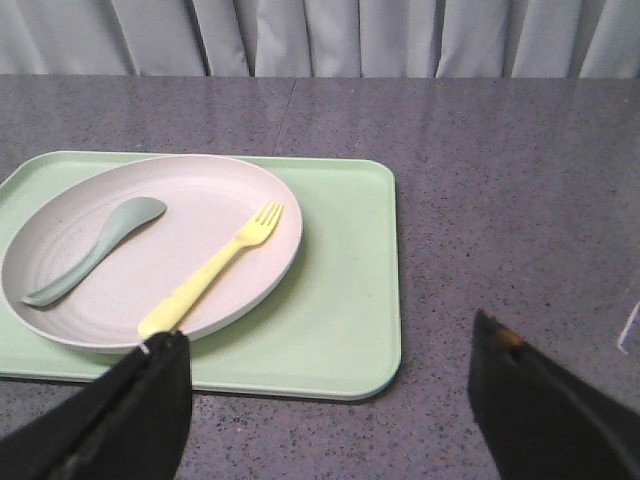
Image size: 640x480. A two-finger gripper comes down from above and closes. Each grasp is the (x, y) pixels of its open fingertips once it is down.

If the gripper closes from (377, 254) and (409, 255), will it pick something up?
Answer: Yes

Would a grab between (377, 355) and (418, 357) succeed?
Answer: No

